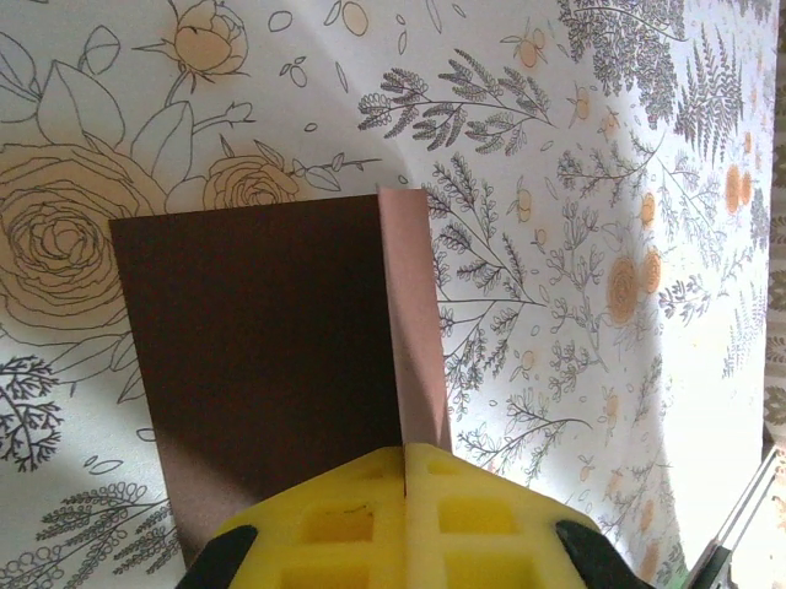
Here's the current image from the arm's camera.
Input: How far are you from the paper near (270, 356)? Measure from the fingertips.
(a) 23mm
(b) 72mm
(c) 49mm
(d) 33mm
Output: (c)
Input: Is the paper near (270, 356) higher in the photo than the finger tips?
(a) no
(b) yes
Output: (b)
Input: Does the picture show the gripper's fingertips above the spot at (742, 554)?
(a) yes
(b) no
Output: (a)
